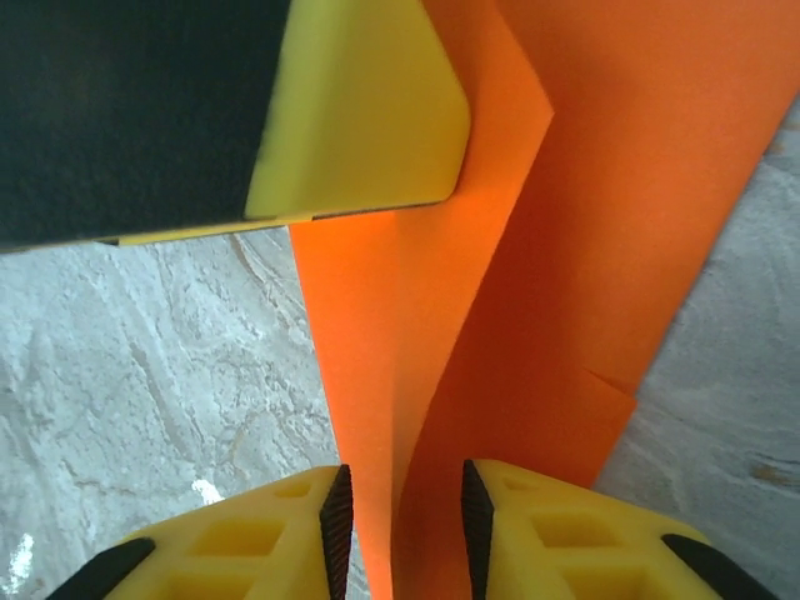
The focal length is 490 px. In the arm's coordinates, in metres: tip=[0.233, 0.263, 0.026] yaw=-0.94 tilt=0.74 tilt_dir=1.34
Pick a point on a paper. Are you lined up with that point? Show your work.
Paper: at (600, 249)
Where the gripper would land if lowered vertically: (431, 473)
Offset right in the image ≈ 0.036 m
Offset up in the image ≈ 0.043 m
Image right, in the arm's axes = (cos(yaw), sin(yaw)) = (cos(-0.94), sin(-0.94)) = (0.590, -0.808)
Image up, in the arm's axes = (-sin(yaw), cos(yaw)) = (0.808, 0.590)
Move = offset right · image right + offset up · image up = 0.036 · (0.590, -0.808) + 0.043 · (0.808, 0.590) = (0.056, -0.004) m
Target = tip + move = (0.233, 0.263) + (0.056, -0.004) = (0.289, 0.259) m
Length of the move = √(0.056² + (-0.004)²) = 0.056 m
Lined up (within 0.02 m)? 0.056 ≥ 0.02, so no
